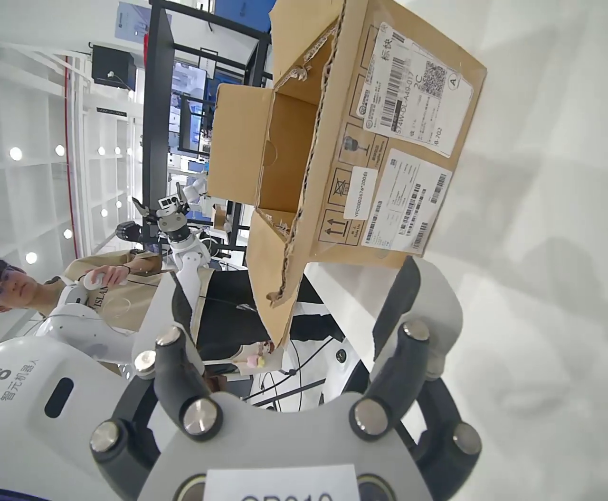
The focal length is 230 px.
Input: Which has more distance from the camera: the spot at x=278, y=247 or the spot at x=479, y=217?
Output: The spot at x=278, y=247.
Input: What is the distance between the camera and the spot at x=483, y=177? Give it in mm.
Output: 228 millimeters, roughly.
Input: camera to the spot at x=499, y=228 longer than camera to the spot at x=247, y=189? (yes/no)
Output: No.
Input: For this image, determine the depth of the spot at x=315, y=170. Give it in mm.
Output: Its depth is about 197 millimeters.
